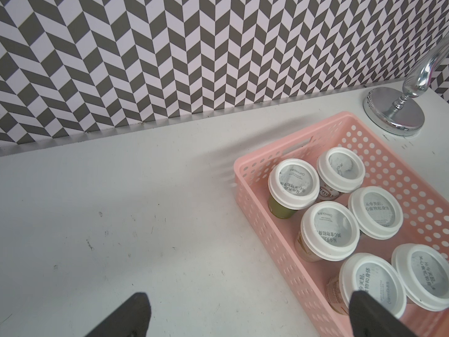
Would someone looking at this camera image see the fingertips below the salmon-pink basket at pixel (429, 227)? Yes.
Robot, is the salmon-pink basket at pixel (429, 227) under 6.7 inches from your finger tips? No.
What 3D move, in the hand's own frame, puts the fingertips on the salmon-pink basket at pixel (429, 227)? Right 11.7 inches / down 4.9 inches / forward 7.6 inches.
